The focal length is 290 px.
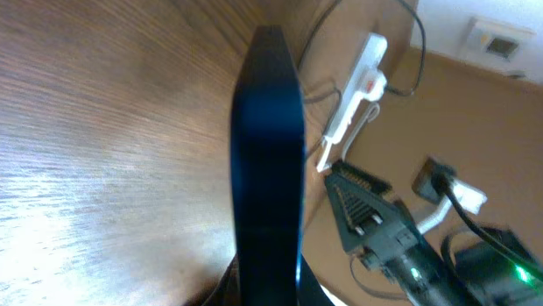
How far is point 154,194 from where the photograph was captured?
0.728 feet

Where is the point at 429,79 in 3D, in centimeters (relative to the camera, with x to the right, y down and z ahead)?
(50.1, -23.3, 89.8)

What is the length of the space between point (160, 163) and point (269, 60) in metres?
0.169

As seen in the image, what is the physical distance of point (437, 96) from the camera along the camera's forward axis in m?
0.880

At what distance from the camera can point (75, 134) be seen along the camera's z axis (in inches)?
5.81

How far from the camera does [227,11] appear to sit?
0.196 meters

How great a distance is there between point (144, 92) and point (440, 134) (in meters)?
0.905

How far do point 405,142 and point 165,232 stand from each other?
0.826 meters

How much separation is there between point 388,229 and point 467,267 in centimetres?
9.6

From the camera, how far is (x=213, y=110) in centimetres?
23.5

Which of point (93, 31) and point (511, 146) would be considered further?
point (511, 146)

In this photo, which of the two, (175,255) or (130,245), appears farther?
(175,255)

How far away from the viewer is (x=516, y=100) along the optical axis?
2.624ft

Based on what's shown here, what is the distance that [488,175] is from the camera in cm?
79.6

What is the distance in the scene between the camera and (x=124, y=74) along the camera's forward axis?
15.5 cm

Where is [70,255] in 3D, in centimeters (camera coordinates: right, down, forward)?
(-13.0, 6.7, 18.2)

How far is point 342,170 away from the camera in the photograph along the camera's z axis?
1.203ft

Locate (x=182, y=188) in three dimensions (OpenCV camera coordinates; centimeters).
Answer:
(-7.8, 3.1, 24.9)

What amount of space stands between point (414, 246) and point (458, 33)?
0.703 m

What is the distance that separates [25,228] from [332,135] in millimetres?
479

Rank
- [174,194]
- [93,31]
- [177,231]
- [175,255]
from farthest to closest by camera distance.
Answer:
[175,255] > [177,231] > [174,194] > [93,31]

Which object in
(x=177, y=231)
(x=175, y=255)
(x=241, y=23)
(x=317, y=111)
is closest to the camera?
(x=241, y=23)

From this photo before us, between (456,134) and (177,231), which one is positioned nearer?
(177,231)
